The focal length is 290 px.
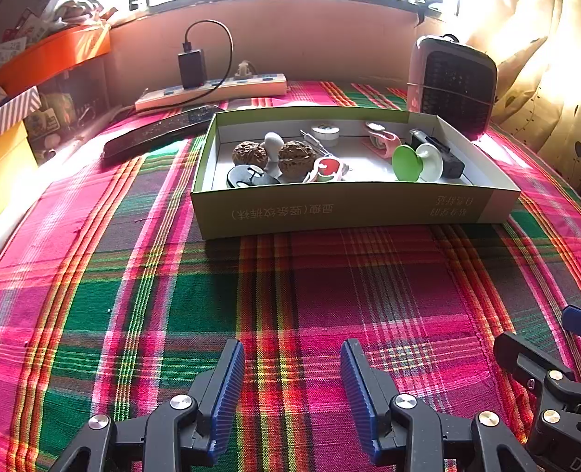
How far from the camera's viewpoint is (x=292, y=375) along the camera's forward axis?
11.3 cm

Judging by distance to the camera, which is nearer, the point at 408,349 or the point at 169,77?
the point at 408,349

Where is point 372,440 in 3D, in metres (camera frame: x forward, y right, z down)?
(0.059, 0.022, 0.054)

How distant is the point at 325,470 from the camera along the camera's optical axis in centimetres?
8.2

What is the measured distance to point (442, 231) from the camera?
183 millimetres

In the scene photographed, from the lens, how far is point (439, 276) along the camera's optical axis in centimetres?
15.4

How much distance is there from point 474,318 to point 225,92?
0.445 m

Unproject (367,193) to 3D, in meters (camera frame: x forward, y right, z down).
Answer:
(0.162, 0.044, -0.026)

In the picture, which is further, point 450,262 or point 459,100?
point 459,100

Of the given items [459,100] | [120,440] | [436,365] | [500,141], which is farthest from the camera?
[500,141]

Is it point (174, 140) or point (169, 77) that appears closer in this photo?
point (174, 140)

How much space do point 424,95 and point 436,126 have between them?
0.166ft

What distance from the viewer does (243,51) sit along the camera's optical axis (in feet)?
1.661

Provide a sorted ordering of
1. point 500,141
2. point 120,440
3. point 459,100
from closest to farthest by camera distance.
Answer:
point 120,440 → point 459,100 → point 500,141

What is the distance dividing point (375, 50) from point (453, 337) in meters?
0.609

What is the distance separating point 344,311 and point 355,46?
59.2 cm

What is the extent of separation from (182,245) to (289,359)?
100 millimetres

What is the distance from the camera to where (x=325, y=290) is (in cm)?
14.8

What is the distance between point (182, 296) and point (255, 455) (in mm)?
90

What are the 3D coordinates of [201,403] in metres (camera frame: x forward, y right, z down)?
(0.071, -0.027, 0.049)

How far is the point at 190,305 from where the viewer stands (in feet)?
0.461

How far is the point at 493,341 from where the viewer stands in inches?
4.73

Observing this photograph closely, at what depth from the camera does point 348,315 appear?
13.6 cm
